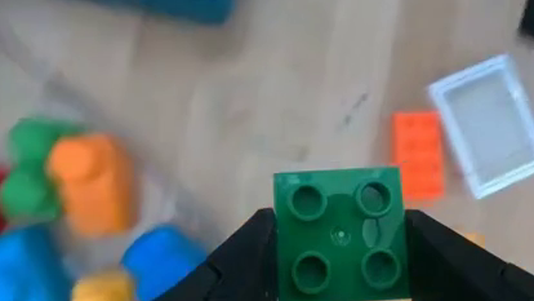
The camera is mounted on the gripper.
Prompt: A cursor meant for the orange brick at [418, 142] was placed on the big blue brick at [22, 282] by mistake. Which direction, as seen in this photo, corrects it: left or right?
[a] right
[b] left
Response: a

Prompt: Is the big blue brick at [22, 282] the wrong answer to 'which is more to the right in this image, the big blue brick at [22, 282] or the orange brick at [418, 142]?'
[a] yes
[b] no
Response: a

